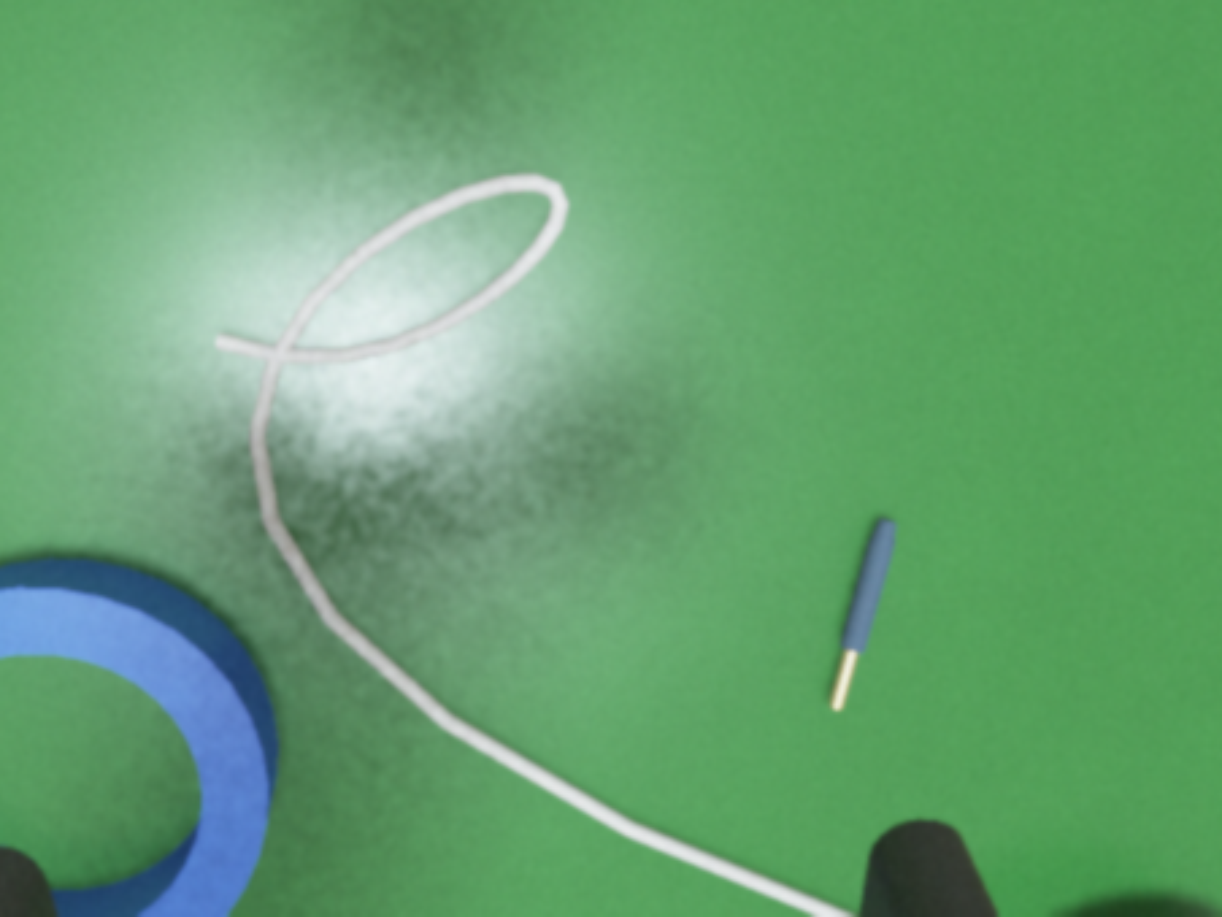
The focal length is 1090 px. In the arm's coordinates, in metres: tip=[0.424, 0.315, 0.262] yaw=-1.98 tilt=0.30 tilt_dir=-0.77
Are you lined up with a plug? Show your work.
Plug: at (863, 604)
Where the gripper would land: (424, 495)
Gap right in the picture ≈ 0.119 m
Gap up in the picture ≈ -0.035 m
Picture right, in the arm's axes = (cos(yaw), sin(yaw)) = (cos(-1.98), sin(-1.98)) = (-0.398, -0.917)
Picture up, in the arm's axes = (-sin(yaw), cos(yaw)) = (0.917, -0.398)
Move = gap right · picture right + gap up · picture up = 0.119 · (-0.398, -0.917) + (-0.035) · (0.917, -0.398) = (-0.079, -0.095) m
Target = tip + move = (0.424, 0.315) + (-0.079, -0.095) = (0.345, 0.220) m
Distance to move = √((-0.079)² + (-0.095)²) = 0.124 m
Lined up (within 0.02 m)? 0.124 ≥ 0.02, so no
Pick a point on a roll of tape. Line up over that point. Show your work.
Roll of tape: at (63, 612)
Where the gripper would land: (424, 495)
Gap right in the picture ≈ -0.085 m
Gap up in the picture ≈ -0.018 m
Picture right, in the arm's axes = (cos(yaw), sin(yaw)) = (cos(-1.98), sin(-1.98)) = (-0.398, -0.917)
Picture up, in the arm's axes = (-sin(yaw), cos(yaw)) = (0.917, -0.398)
Move = gap right · picture right + gap up · picture up = -0.085 · (-0.398, -0.917) + (-0.018) · (0.917, -0.398) = (0.017, 0.085) m
Target = tip + move = (0.424, 0.315) + (0.017, 0.085) = (0.441, 0.400) m
Distance to move = √(0.017² + 0.085²) = 0.087 m
Lined up before the move (within 0.02 m)? 0.087 ≥ 0.02, so no
